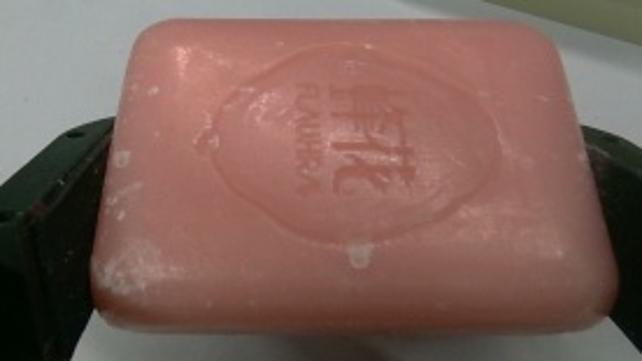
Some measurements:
Input: For the pink soap, is its width over 0.03 m? True or false?
Output: true
Input: Camera-to-pink soap range?
Output: about 0.072 m
Input: I need the length of the pink soap.
Output: about 0.071 m
